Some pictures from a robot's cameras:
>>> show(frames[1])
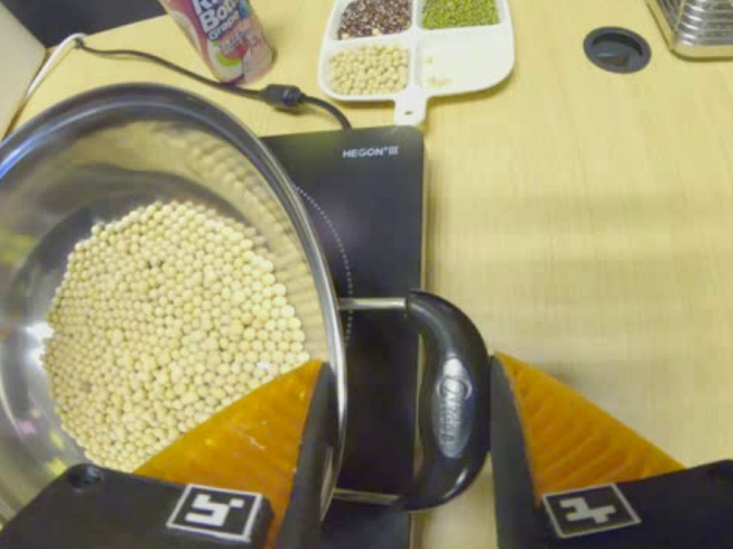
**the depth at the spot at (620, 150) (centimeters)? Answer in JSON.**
{"answer_cm": 28.7}

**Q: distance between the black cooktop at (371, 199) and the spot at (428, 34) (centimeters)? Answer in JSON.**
{"answer_cm": 18.9}

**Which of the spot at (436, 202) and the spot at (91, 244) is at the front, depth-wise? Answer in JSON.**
{"answer": "spot at (91, 244)"}

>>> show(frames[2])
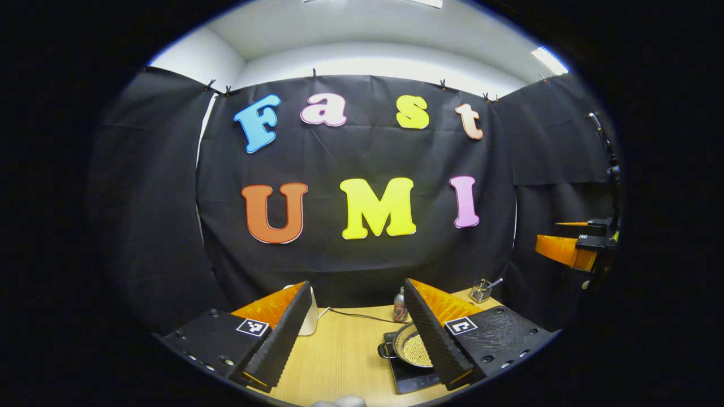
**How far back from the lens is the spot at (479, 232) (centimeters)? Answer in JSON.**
{"answer_cm": 81.2}

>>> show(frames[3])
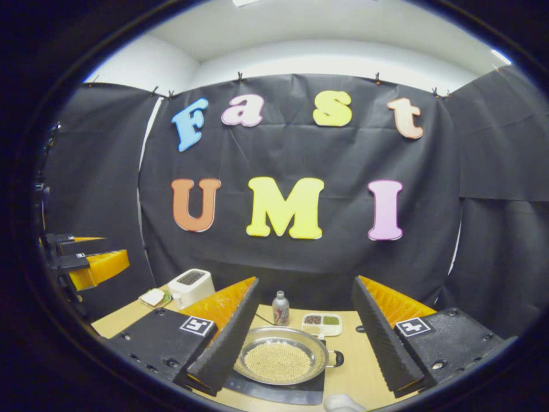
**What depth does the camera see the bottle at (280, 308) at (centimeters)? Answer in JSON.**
{"answer_cm": 57.5}

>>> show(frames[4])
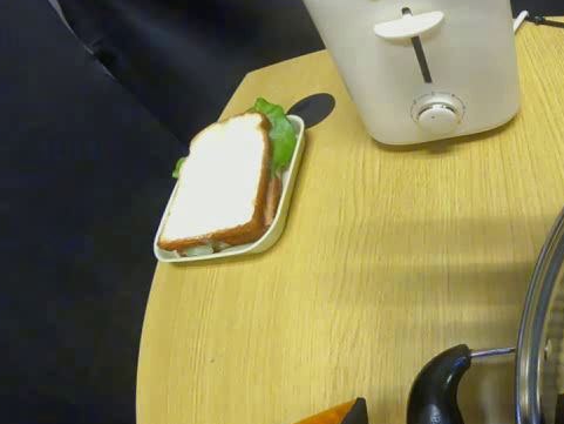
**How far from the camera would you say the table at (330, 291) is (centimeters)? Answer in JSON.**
{"answer_cm": 22.9}

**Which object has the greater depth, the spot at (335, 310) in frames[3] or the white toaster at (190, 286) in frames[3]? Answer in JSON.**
{"answer": "spot at (335, 310) in frames[3]"}

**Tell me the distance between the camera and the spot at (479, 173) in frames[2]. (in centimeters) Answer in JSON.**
{"answer_cm": 78.7}

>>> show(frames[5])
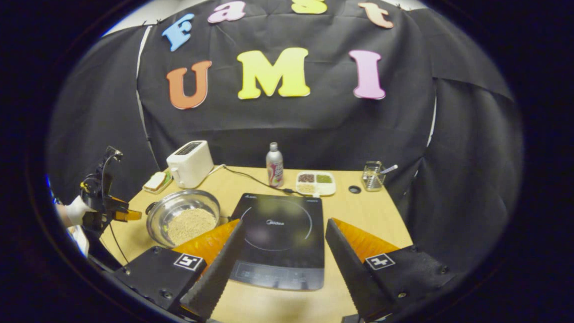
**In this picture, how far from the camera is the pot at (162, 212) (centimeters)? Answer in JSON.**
{"answer_cm": 39.5}

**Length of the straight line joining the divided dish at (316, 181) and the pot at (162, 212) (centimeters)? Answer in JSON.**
{"answer_cm": 60.8}

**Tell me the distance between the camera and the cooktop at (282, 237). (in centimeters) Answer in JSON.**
{"answer_cm": 36.6}

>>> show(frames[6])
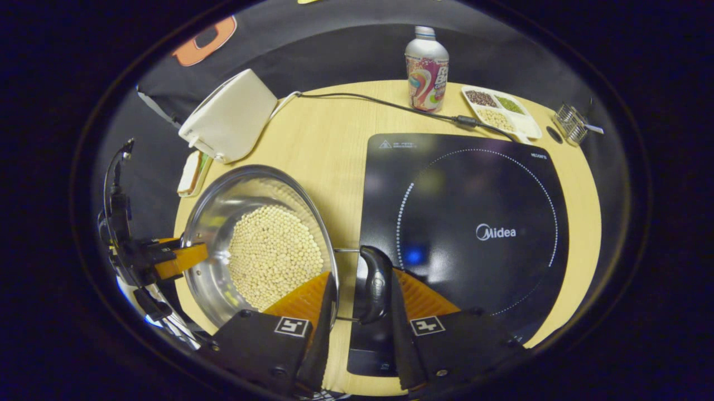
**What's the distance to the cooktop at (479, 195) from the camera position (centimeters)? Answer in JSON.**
{"answer_cm": 15.9}

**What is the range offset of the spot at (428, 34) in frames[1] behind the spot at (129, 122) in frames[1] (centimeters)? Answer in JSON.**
{"answer_cm": 14.6}

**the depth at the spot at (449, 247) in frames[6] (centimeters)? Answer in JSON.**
{"answer_cm": 15.0}

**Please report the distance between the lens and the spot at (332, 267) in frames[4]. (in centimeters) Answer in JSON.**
{"answer_cm": 23.9}

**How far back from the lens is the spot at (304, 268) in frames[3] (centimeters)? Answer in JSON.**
{"answer_cm": 80.5}

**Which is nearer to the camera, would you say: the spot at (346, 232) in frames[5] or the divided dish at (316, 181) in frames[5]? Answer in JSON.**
{"answer": "spot at (346, 232) in frames[5]"}

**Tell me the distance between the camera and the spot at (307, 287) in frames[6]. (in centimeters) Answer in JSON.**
{"answer_cm": 11.4}

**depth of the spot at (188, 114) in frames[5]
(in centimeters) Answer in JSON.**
{"answer_cm": 77.1}

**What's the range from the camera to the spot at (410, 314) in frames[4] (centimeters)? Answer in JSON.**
{"answer_cm": 19.2}

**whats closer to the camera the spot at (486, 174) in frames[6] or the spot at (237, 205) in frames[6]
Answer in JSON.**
{"answer": "spot at (486, 174) in frames[6]"}

